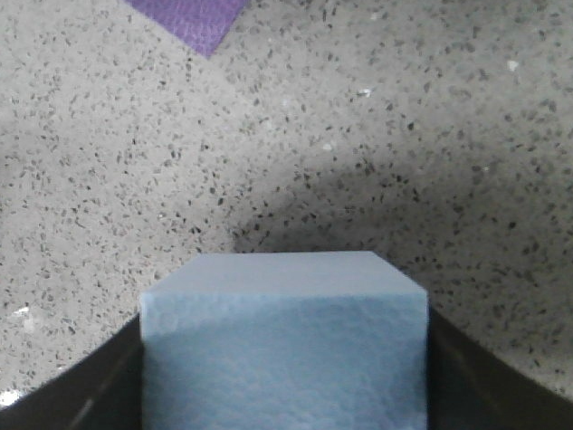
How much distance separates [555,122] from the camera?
0.468 ft

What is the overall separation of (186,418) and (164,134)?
0.366 ft

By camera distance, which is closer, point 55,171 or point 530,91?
point 530,91

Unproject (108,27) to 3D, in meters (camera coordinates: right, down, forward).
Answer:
(-0.068, -0.072, 0.170)

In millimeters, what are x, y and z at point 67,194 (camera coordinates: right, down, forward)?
(-88, -8, 179)

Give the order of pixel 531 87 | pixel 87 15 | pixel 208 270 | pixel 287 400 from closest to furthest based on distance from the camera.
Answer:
1. pixel 287 400
2. pixel 208 270
3. pixel 531 87
4. pixel 87 15

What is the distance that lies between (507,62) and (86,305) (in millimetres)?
178

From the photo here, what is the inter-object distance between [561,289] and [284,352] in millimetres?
107

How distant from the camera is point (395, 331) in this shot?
0.287 feet

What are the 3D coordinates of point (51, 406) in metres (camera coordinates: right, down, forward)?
(-0.036, 0.029, 0.069)

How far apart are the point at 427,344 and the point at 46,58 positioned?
0.572 feet

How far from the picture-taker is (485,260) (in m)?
0.150

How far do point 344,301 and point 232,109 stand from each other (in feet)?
0.327

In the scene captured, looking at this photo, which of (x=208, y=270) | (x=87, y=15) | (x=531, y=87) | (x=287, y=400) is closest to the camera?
(x=287, y=400)

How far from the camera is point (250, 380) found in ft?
0.281

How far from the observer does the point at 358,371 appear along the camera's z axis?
0.086 metres

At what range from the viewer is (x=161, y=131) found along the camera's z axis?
0.556 ft

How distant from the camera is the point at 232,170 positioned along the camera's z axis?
0.165 m

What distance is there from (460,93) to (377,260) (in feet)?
0.209

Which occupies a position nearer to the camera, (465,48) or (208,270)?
(208,270)

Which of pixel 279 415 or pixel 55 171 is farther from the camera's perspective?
pixel 55 171

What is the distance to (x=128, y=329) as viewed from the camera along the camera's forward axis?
0.308 feet

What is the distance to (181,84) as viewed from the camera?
16.6 cm
